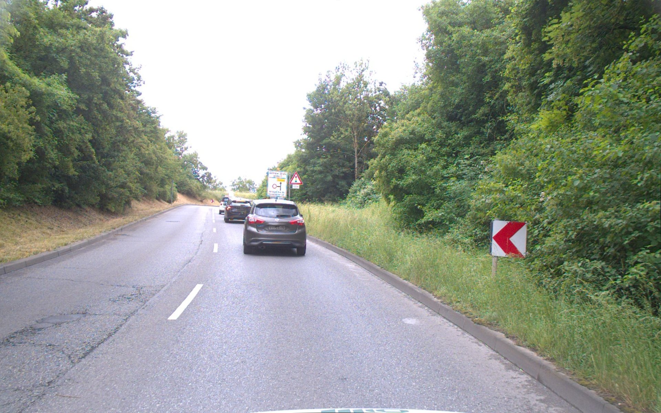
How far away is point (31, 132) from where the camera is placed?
50.3ft

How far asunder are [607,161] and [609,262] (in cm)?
128

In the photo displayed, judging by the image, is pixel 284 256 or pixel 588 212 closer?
pixel 588 212

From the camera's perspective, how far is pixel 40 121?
1754 cm

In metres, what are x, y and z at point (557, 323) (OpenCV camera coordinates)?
(2.15, 1.11, 5.41)

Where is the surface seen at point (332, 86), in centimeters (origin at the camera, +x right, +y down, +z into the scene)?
(-35, -1088, 5463)

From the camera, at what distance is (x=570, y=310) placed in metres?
5.41

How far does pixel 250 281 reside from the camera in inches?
418

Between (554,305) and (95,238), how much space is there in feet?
49.8

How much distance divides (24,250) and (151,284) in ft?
17.3

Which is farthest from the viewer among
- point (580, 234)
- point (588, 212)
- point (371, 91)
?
point (371, 91)

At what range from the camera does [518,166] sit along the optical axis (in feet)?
32.3

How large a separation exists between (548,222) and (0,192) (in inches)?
616

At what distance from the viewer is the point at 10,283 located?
9.57 meters

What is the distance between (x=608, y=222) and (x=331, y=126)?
4868 cm

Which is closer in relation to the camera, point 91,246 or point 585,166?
point 585,166

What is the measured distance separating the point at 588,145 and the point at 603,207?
2.49 ft

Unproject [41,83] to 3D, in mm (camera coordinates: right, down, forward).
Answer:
(-9277, -3594, 17495)

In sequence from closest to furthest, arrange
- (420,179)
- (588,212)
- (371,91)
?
(588,212) → (420,179) → (371,91)

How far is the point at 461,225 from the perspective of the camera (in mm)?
14789

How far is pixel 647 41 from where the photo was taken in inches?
259

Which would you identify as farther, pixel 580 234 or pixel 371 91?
pixel 371 91

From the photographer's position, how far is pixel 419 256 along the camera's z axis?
10.6 metres
